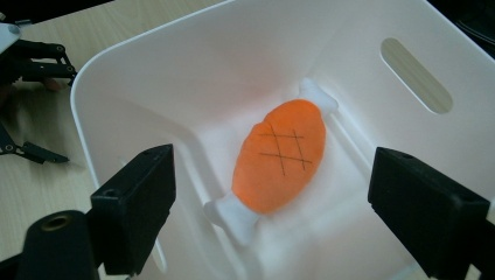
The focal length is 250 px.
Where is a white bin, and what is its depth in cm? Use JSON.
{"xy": [179, 88], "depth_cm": 22.2}
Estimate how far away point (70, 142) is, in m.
0.29
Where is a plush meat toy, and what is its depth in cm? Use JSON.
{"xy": [280, 154], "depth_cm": 23.9}
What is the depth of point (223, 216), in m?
0.23
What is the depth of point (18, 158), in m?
0.28
